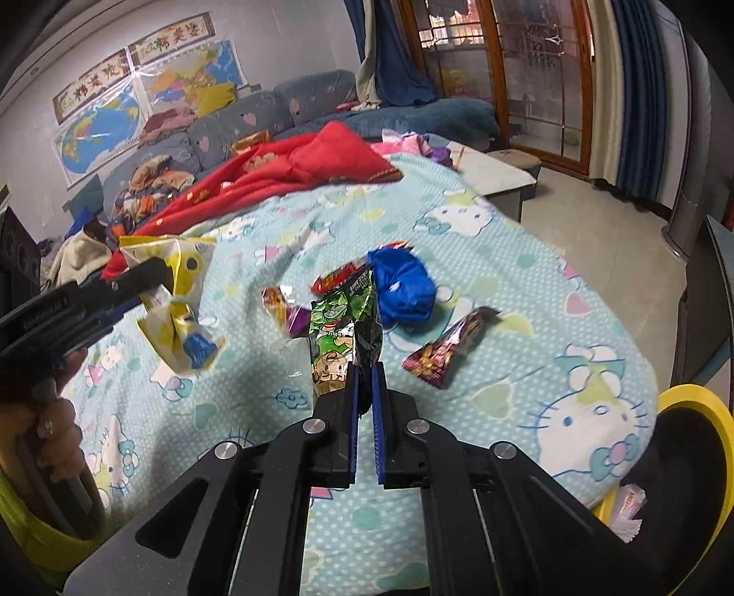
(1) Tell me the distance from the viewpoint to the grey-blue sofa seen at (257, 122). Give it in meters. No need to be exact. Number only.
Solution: 2.02
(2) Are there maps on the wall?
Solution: Yes, there are maps on the wall above the sofa.
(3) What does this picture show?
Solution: It shows a gripper picking at colourful wrappers on a patterned cloth in a living room, with a bin nearby.
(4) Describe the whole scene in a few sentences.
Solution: A gripper reaches over a surface covered with a light blue cartoon cat cloth, where several crumpled wrappers are lying. A hand on the left holds another black gripper with a yellow and white wrapper. Behind are a red blanket, a sofa, wall maps and a wood-framed glass door.
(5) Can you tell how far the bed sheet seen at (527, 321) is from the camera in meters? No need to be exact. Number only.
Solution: 0.20
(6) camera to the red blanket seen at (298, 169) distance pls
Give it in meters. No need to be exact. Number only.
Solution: 0.48
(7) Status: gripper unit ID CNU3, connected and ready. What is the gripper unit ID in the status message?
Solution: The unit ID is CNU3.
